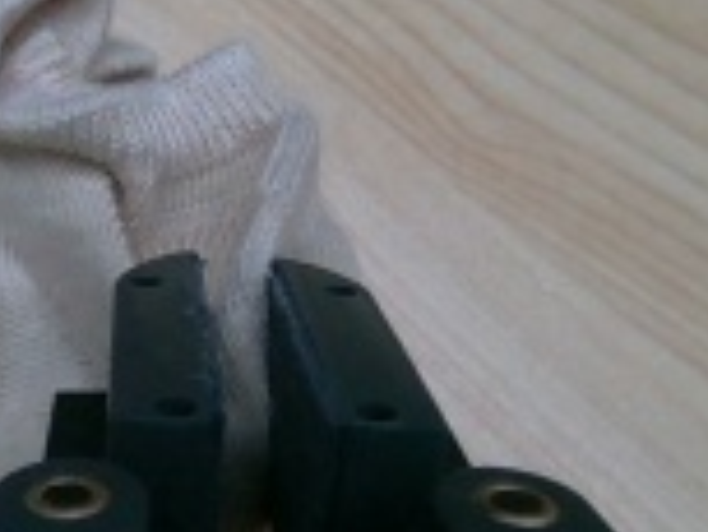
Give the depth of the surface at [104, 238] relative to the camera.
It's about 114 millimetres away.
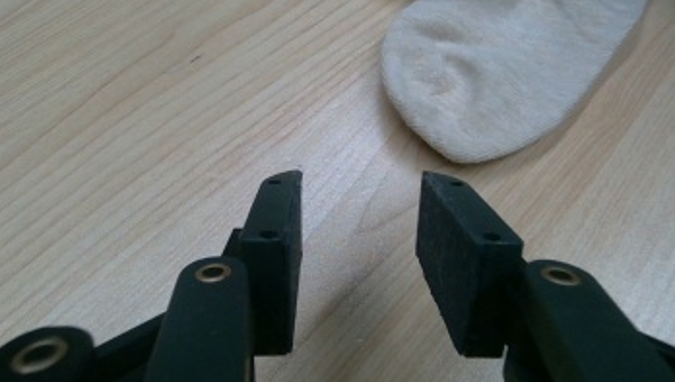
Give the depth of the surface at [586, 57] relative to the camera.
It's about 169 millimetres away.
